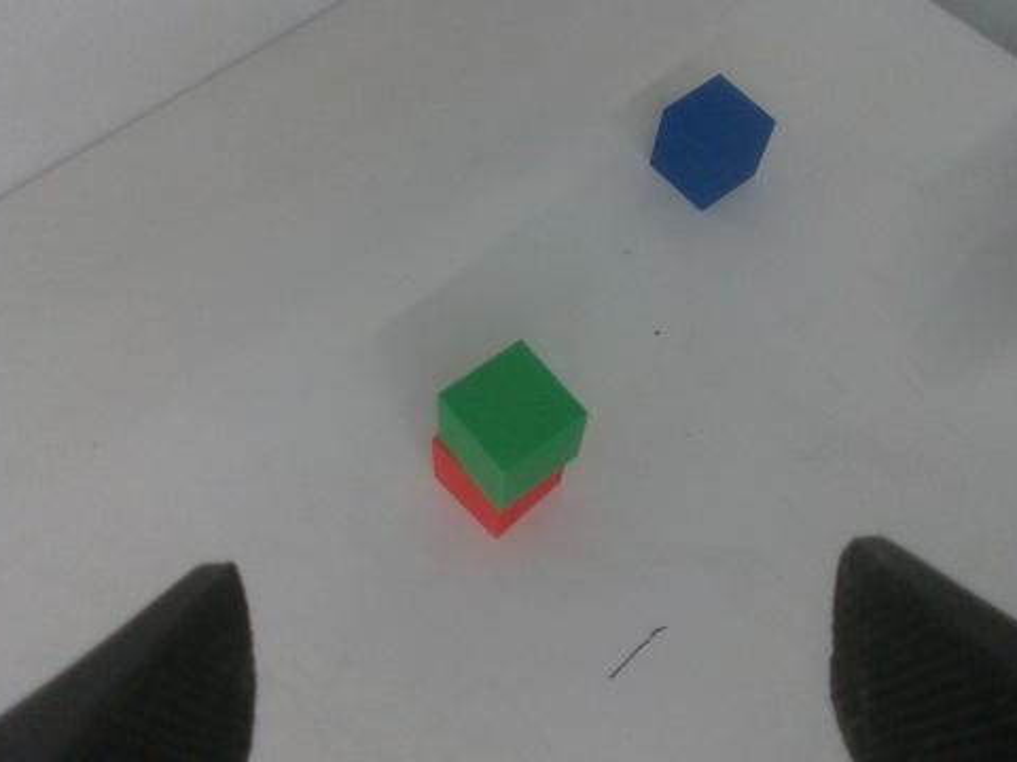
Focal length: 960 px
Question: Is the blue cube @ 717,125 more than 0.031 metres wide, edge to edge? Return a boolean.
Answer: true

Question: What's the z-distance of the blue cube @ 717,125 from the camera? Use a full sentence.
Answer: In camera coordinates, the blue cube @ 717,125 has a depth of 59.9 centimetres.

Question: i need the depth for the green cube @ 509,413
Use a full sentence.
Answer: From the viewpoint of this photo, the green cube @ 509,413 is 42.0 centimetres away.

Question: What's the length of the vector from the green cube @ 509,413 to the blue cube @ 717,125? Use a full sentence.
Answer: The real-world distance between the green cube @ 509,413 and the blue cube @ 717,125 is approximately 28.0 centimetres.

